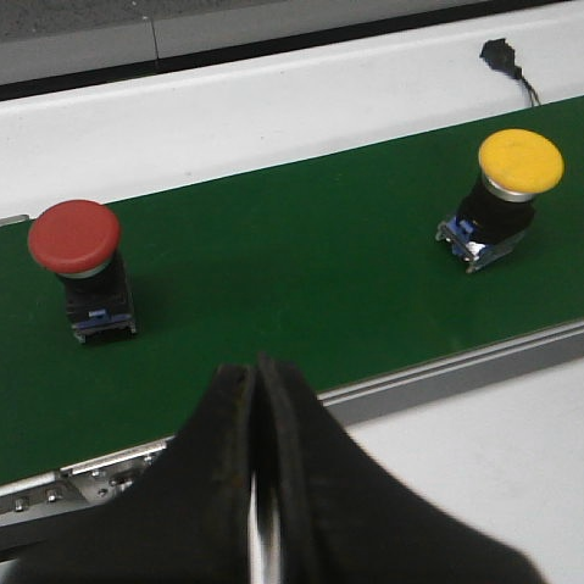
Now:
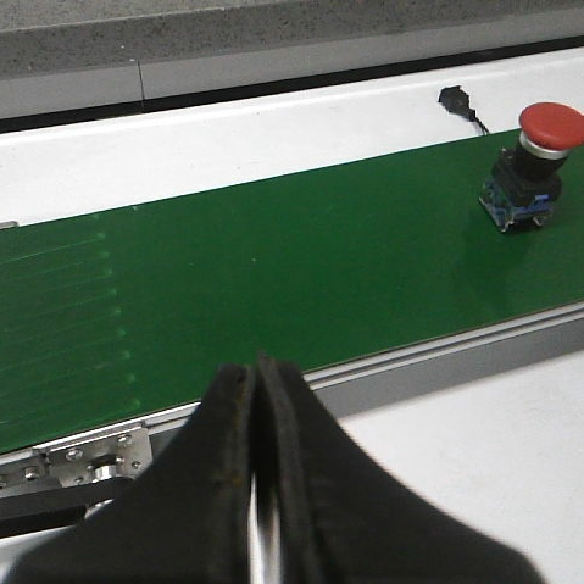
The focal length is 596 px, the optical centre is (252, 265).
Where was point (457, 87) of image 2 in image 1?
[502, 40]
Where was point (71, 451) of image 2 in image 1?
[94, 472]
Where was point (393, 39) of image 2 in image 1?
out of view
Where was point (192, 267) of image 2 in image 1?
[215, 268]
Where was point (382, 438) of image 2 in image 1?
[415, 443]
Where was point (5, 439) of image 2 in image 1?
[25, 464]
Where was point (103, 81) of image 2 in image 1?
[113, 40]
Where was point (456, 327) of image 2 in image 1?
[502, 337]
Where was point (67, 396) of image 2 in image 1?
[88, 416]
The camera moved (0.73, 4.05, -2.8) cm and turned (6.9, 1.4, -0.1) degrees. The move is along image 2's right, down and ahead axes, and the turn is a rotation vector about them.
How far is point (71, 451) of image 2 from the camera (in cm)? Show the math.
In image 1: (94, 472)
Lens distortion: small
Corrected for the turn = (94, 472) rotated by (-6.9, -1.4, 0.1) degrees = (69, 558)
Disparity in y = 558 - 451 = 107 px
Pixels from centre = 558 - 265 = 293 px
Depth = (focal length * move down - pixels from centre * move ahead) / disparity = (596 * 4.05 - 293 * (-2.8)) / 107 = (2413.8 - (-820.4)) / 107 = 3234.2 / 107 = 30.2 cm
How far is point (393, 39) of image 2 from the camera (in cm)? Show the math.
In image 1: out of view, so can't triangulate
Depth by eye: about 57.6 cm
